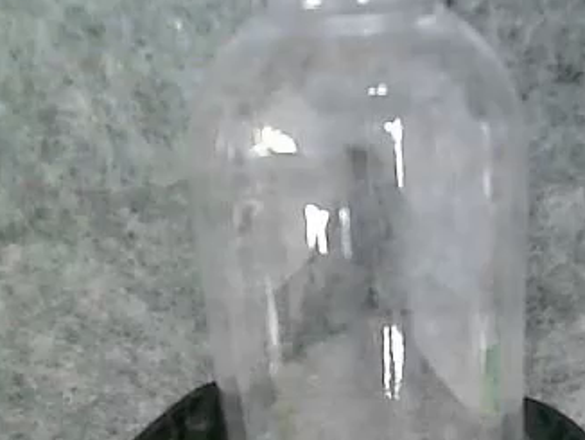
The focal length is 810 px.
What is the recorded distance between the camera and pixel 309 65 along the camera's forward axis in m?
0.11

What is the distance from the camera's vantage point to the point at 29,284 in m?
0.13

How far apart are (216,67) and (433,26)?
31mm

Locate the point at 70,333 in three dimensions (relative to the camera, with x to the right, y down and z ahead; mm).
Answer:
(-36, 19, 136)

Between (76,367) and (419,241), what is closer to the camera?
(419,241)

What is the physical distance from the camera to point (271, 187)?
0.383ft

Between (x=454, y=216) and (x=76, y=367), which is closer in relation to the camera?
(x=454, y=216)

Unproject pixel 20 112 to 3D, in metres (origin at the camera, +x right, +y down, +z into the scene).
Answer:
(-0.039, -0.015, 0.126)

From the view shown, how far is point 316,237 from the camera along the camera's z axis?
0.384ft

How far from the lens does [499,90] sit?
0.383 feet

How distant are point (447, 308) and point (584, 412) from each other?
0.04 metres

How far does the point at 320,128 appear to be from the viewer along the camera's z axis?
4.45 inches

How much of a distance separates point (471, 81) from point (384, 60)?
1.3 cm

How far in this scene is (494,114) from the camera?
0.12m

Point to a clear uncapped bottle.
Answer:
[365,234]

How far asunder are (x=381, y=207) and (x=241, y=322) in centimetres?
2.8

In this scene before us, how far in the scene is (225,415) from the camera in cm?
12.5
